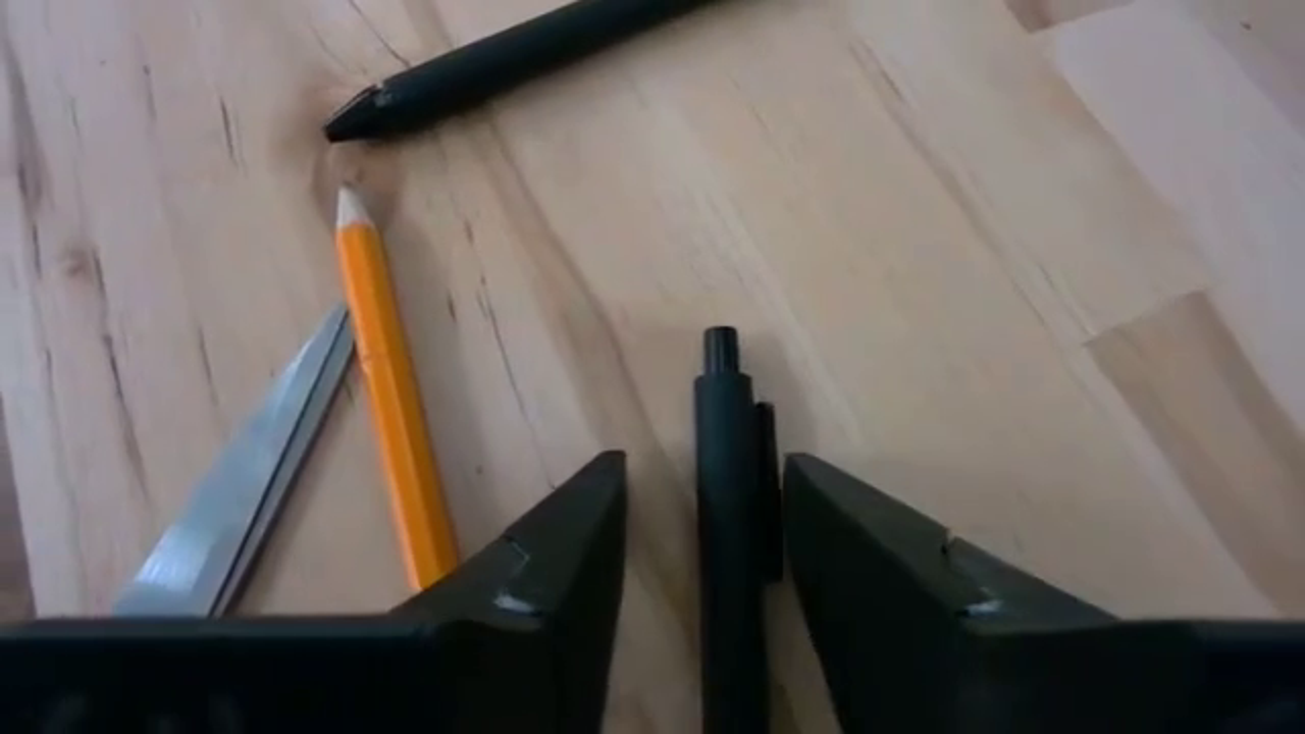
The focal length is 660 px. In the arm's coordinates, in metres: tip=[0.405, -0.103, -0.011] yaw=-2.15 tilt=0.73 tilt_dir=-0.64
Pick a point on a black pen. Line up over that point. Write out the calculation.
Black pen: at (726, 508)
Going straight down, the gripper lands at: (718, 488)
Offset right in the picture ≈ 0.001 m
Offset up in the picture ≈ -0.004 m
Picture right, in the arm's axes = (cos(yaw), sin(yaw)) = (cos(-2.15), sin(-2.15)) = (-0.547, -0.837)
Picture up, in the arm's axes = (-sin(yaw), cos(yaw)) = (0.837, -0.547)
Move = offset right × picture right + offset up × picture up = 0.001 × (-0.547, -0.837) + (-0.004) × (0.837, -0.547) = (-0.004, 0.001) m
Goal = tip + move = (0.405, -0.103) + (-0.004, 0.001) = (0.401, -0.102) m
Length of the move = √((-0.004)² + 0.001²) = 0.004 m
Already lined up (within 0.02 m)? 0.004 < 0.02, so yes
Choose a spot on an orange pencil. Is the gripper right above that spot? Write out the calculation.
Orange pencil: at (388, 398)
Going straight down, the gripper lands at: (718, 488)
Offset right in the picture ≈ -0.054 m
Offset up in the picture ≈ 0.013 m
Picture right, in the arm's axes = (cos(yaw), sin(yaw)) = (cos(-2.15), sin(-2.15)) = (-0.547, -0.837)
Picture up, in the arm's axes = (-sin(yaw), cos(yaw)) = (0.837, -0.547)
Move = offset right × picture right + offset up × picture up = -0.054 × (-0.547, -0.837) + 0.013 × (0.837, -0.547) = (0.040, 0.038) m
Goal = tip + move = (0.405, -0.103) + (0.040, 0.038) = (0.445, -0.065) m
Length of the move = √(0.040² + 0.038²) = 0.055 m
Lined up (within 0.02 m)? 0.055 ≥ 0.02, so no
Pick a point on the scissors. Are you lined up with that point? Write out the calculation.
Scissors: at (233, 500)
Going straight down, the gripper lands at: (718, 488)
Offset right in the picture ≈ -0.076 m
Offset up in the picture ≈ -0.004 m
Picture right, in the arm's axes = (cos(yaw), sin(yaw)) = (cos(-2.15), sin(-2.15)) = (-0.547, -0.837)
Picture up, in the arm's axes = (-sin(yaw), cos(yaw)) = (0.837, -0.547)
Move = offset right × picture right + offset up × picture up = -0.076 × (-0.547, -0.837) + (-0.004) × (0.837, -0.547) = (0.038, 0.066) m
Goal = tip + move = (0.405, -0.103) + (0.038, 0.066) = (0.443, -0.037) m
Length of the move = √(0.038² + 0.066²) = 0.076 m
Lined up (within 0.02 m)? 0.076 ≥ 0.02, so no
